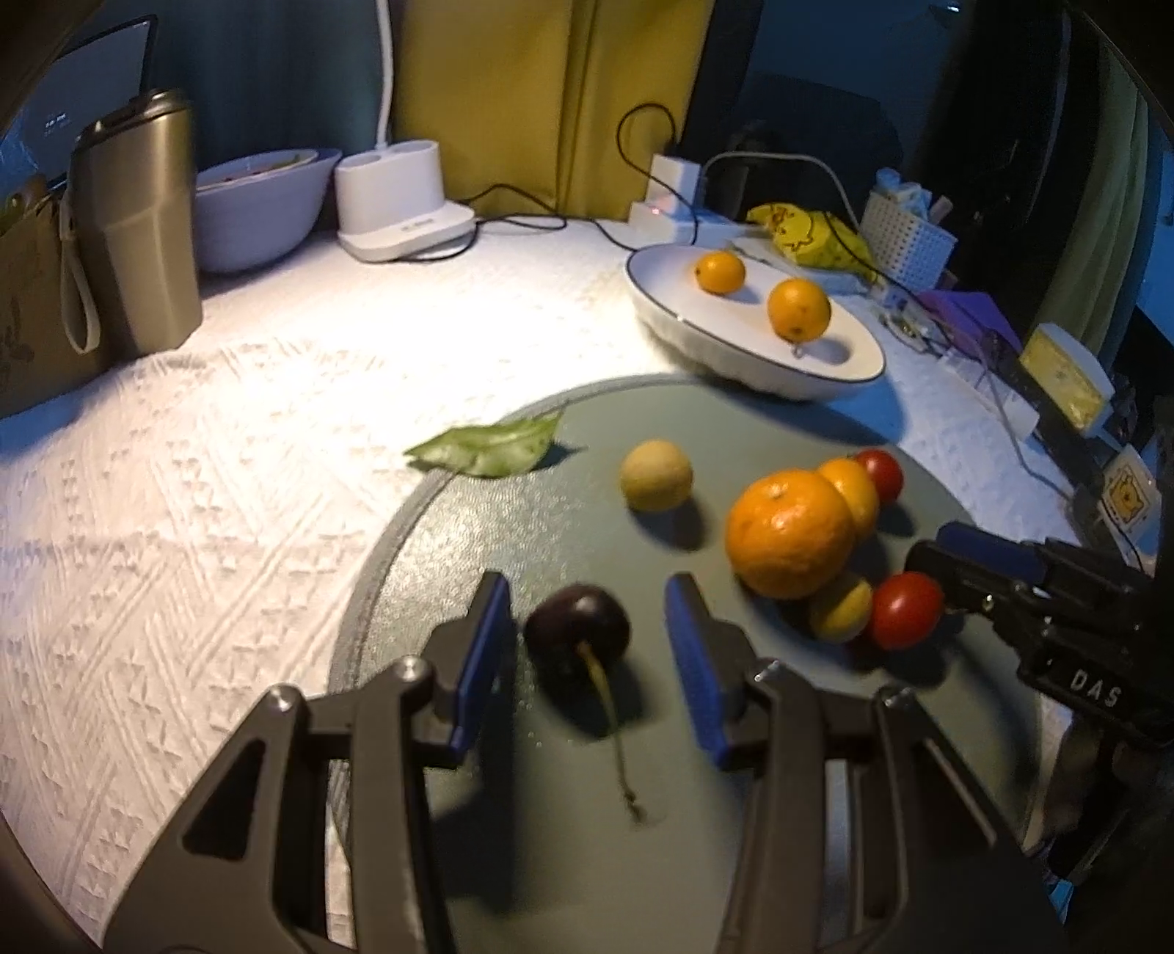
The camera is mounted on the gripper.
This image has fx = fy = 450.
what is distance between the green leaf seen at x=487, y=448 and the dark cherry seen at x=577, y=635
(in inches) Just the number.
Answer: 3.4
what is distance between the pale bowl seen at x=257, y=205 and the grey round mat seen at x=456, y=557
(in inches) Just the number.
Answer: 11.1
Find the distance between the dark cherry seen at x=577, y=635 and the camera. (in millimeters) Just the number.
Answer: 108
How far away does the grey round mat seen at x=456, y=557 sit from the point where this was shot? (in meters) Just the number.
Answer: 0.139
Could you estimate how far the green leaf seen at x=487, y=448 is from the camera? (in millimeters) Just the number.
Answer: 169
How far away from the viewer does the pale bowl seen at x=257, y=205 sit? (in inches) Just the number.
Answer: 8.0
